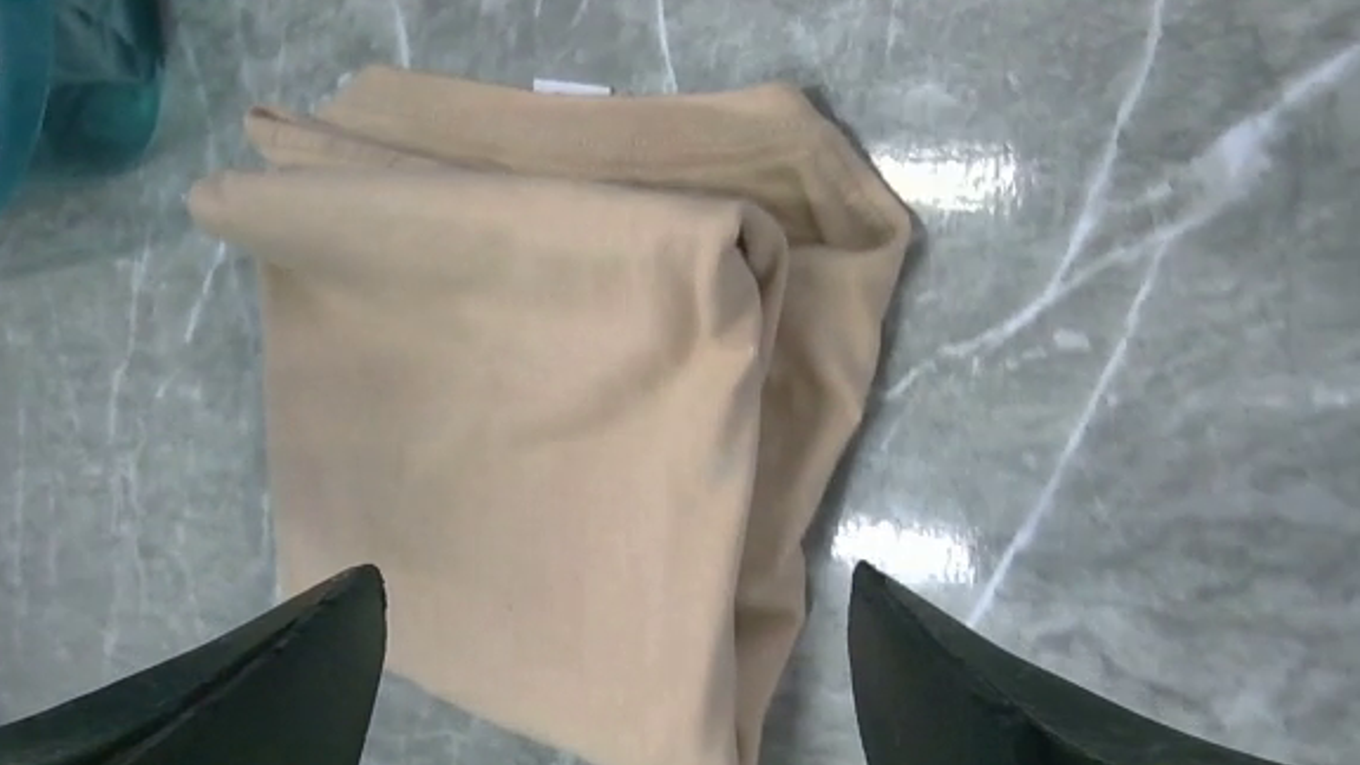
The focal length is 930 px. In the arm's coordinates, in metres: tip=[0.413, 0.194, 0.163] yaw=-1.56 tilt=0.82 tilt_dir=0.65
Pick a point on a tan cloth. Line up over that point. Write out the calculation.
Tan cloth: at (570, 327)
Going straight down, the gripper lands at: (909, 433)
Gap right in the picture ~ -0.097 m
Gap up in the picture ~ 0.028 m
Picture right, in the arm's axes = (cos(yaw), sin(yaw)) = (cos(-1.56), sin(-1.56)) = (0.011, -1.000)
Picture up, in the arm's axes = (-sin(yaw), cos(yaw)) = (1.000, 0.011)
Move = gap right * picture right + gap up * picture up = -0.097 * (0.011, -1.000) + 0.028 * (1.000, 0.011) = (0.027, 0.097) m
New position = tip + move = (0.413, 0.194) + (0.027, 0.097) = (0.440, 0.291) m
Length of the move = sqrt(0.027**2 + 0.097**2) = 0.101 m
Already lined up (within 0.02 m)? 0.101 >= 0.02, so no
